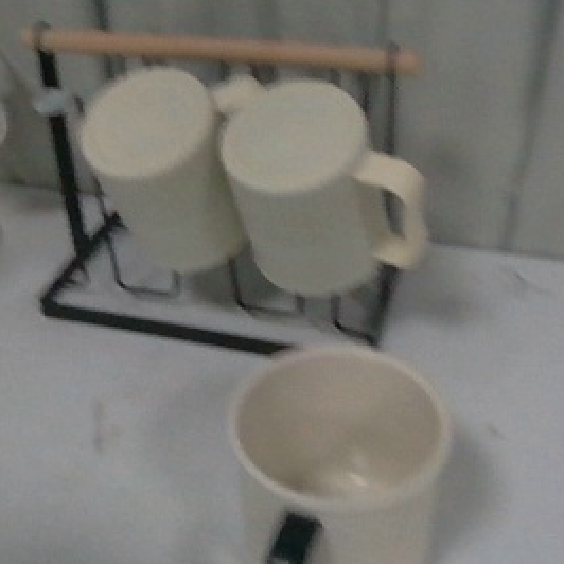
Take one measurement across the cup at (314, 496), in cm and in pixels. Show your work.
Physical size ≈ 8.1 cm
Opposite edges: (242, 508), (437, 477)
Size in the image = √((437 - 242)² + (508 - 477)²) = 197 px
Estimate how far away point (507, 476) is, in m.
0.44
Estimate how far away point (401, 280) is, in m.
0.58
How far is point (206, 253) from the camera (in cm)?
48.2
